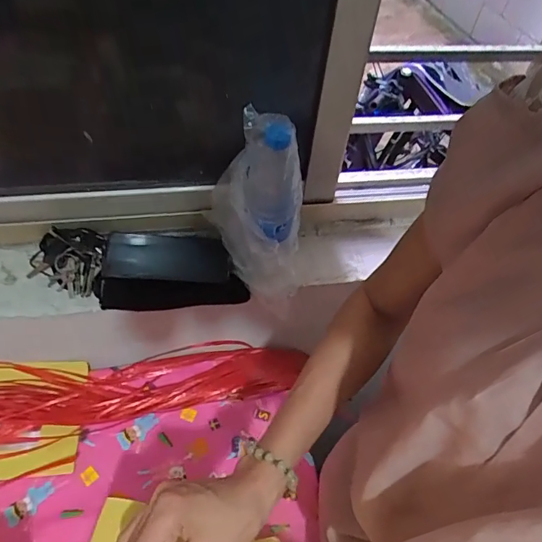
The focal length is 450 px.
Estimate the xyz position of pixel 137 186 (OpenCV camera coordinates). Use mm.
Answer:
(-181, -114, 616)

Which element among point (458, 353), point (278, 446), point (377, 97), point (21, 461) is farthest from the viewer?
point (377, 97)

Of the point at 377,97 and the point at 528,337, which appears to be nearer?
the point at 528,337

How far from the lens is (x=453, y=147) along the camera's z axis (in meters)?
0.311

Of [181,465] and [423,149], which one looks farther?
[423,149]

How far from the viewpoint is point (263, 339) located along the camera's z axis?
727mm

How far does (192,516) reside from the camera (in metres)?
0.321

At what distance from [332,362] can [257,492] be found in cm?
12.7

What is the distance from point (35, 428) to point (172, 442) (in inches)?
7.32

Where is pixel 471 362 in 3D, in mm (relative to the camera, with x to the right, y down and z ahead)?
(108, 49, 245)

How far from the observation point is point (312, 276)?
0.667 metres

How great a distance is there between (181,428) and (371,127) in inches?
21.75

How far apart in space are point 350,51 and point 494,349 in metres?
0.388

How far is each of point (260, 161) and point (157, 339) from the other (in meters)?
0.313

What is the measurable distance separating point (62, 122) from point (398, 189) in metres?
0.722

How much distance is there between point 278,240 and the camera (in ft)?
1.998

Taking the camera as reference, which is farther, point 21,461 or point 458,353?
point 21,461

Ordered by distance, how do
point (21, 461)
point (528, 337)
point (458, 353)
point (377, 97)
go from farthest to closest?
point (377, 97) > point (21, 461) > point (458, 353) > point (528, 337)

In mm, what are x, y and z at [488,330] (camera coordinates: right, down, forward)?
(117, 32, 245)

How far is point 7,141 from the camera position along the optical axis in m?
1.076

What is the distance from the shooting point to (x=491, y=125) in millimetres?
275

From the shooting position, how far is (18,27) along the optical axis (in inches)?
31.48

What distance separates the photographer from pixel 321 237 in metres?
0.707
